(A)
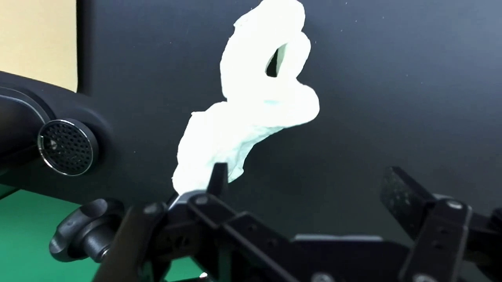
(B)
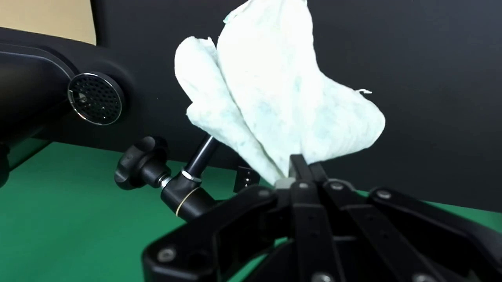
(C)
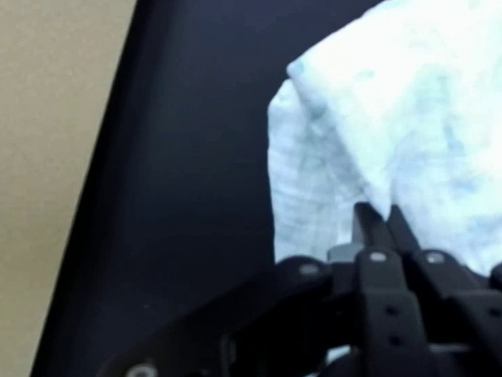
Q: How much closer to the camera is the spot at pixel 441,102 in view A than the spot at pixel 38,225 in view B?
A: 330 mm.
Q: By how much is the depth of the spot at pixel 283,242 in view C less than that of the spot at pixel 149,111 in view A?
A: 235 mm.
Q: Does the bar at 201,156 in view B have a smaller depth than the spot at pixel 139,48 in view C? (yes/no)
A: No.
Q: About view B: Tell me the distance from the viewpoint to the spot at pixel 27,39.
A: 461 mm.
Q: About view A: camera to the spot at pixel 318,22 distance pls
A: 367 mm.
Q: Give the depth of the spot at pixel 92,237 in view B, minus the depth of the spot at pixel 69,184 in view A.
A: 207 mm.
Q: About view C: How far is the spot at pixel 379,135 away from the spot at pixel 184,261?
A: 103 mm.
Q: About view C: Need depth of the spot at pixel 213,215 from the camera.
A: 207 mm.
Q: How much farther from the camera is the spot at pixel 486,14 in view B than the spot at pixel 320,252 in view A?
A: 303 mm.
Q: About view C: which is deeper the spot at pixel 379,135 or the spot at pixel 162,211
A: The spot at pixel 162,211.
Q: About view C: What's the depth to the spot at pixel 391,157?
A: 156 mm.
